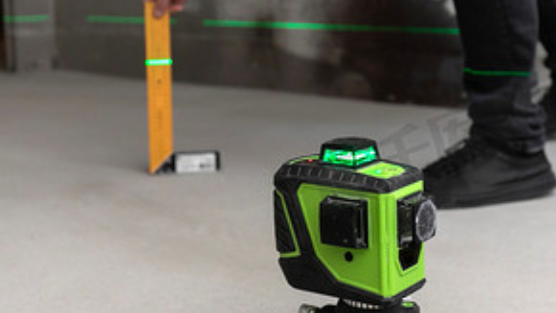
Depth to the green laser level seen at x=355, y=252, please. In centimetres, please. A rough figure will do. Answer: about 111 centimetres
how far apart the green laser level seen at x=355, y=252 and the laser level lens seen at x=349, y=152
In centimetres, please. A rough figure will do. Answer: about 8 centimetres
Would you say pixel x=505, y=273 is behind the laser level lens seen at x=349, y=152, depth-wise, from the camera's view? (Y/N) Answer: Y
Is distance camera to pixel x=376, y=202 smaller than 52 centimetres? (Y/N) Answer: N
